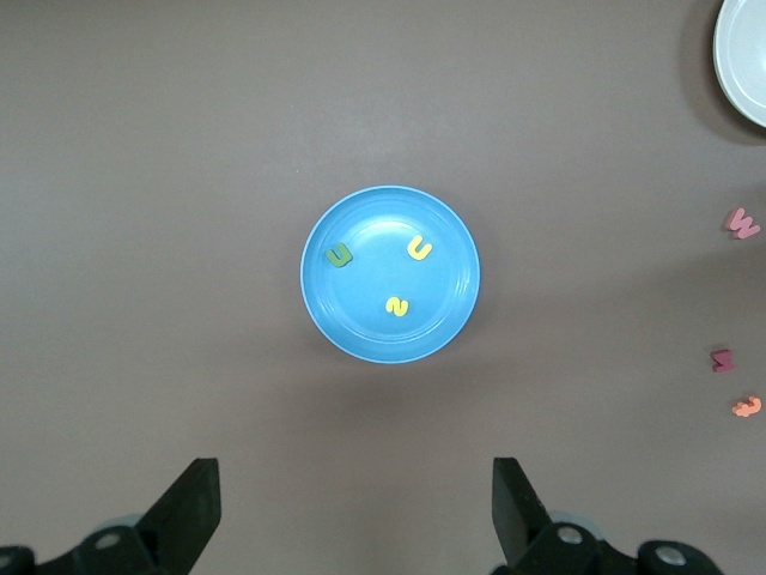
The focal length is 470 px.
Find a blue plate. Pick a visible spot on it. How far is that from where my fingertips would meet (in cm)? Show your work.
Where the fingertips would meet: pixel (357, 468), depth ≈ 16.4 cm
Blue plate: pixel (389, 264), depth ≈ 52.7 cm
Forward = object depth - fingertip depth = 52.7 - 16.4 = 36.3 cm
Right of the fingertips ≈ 1.4 cm
Down from the fingertips ≈ -9.5 cm
Straight-line distance = √(forward² + right² + down²) = √(36.3² + 1.4² + (-9.5)²) = 37.5 cm
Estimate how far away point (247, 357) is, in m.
0.55
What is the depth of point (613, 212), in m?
0.52
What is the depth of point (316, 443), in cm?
56.7
